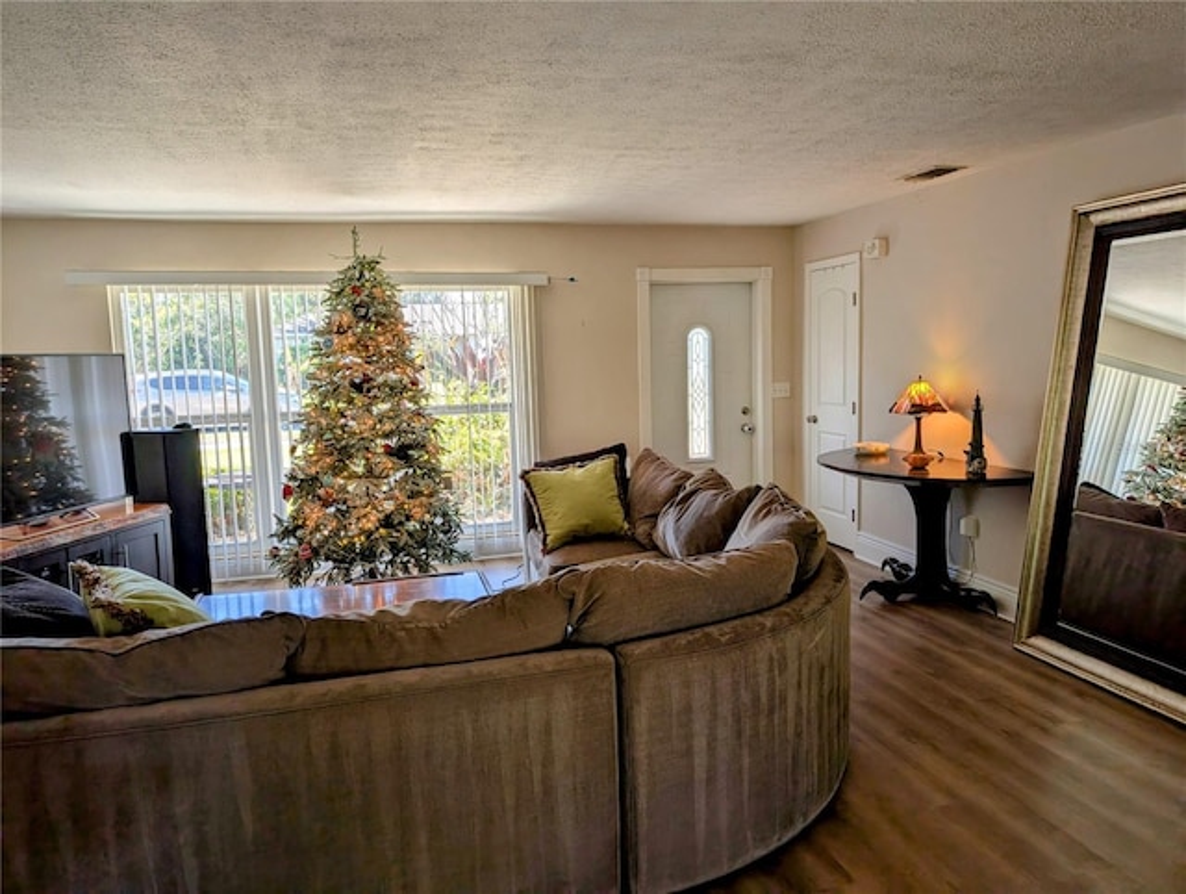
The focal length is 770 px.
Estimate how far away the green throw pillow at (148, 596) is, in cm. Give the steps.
Endpoints: (80, 597), (210, 619)
Physical span ≈ 34.5 cm
Apparent span = sqrt((210 - 80)^2 + (619 - 597)^2) = 132 px
Distance = focal length * physical span / apparent span = 770 * 34.5 / 132 = 201.2 cm
